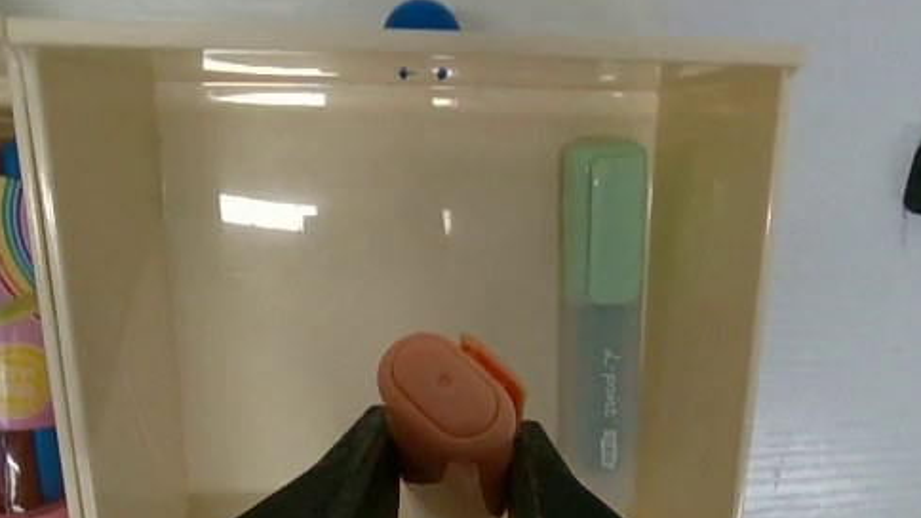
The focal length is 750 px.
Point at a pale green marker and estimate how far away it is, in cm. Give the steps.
Pixel: (602, 313)
Edge pixels: (559, 322), (641, 323)
Size in the image = sqrt((641 - 559)^2 + (323 - 322)^2) = 82 px
True size: about 2.5 cm
Depth = focal length * true size / size in the image = 750 * 2.5 / 82 = 22.9 cm
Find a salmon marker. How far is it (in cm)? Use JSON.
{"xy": [446, 419], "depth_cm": 13.1}
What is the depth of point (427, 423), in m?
0.131
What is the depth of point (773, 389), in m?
0.252
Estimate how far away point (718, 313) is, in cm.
18.4
